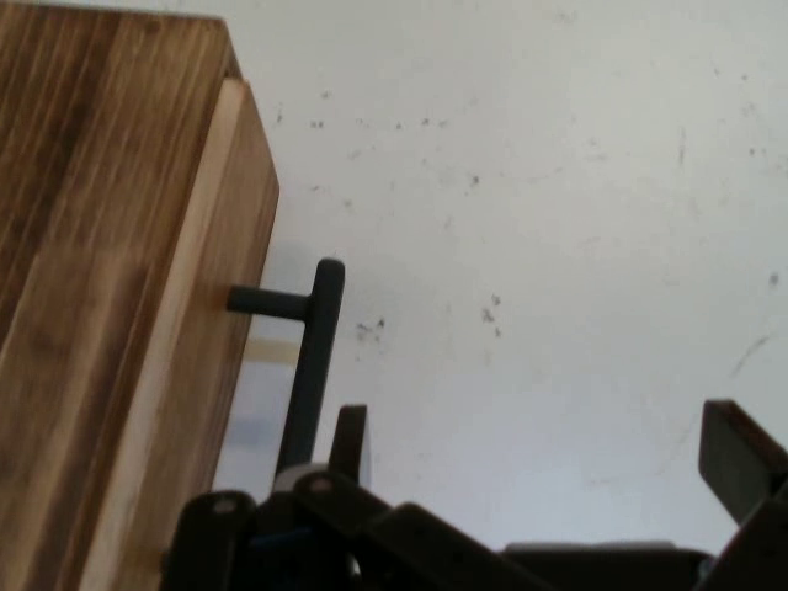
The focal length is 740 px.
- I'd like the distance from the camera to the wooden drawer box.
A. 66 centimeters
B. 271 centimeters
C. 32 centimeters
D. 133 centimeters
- C
